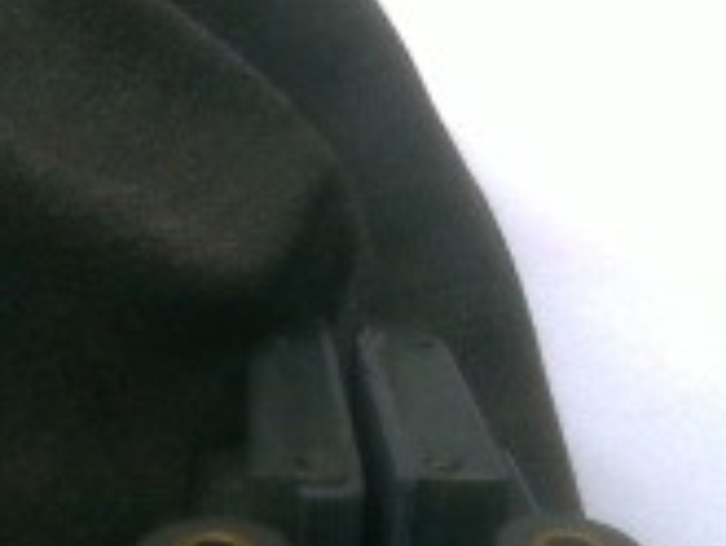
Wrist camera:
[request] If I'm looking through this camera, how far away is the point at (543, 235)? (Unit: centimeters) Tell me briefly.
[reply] The distance between the lens and the point at (543, 235) is 24.0 centimeters.
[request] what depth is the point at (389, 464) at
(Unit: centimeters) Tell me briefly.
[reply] In this image, the depth of the point at (389, 464) is roughly 8.2 centimeters.
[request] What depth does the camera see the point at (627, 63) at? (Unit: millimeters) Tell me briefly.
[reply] From the viewpoint of this photo, the point at (627, 63) is 271 millimeters away.
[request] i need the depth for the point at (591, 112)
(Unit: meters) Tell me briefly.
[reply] In camera coordinates, the point at (591, 112) has a depth of 0.262 meters.
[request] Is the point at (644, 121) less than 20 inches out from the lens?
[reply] Yes
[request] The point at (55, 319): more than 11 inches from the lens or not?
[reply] No
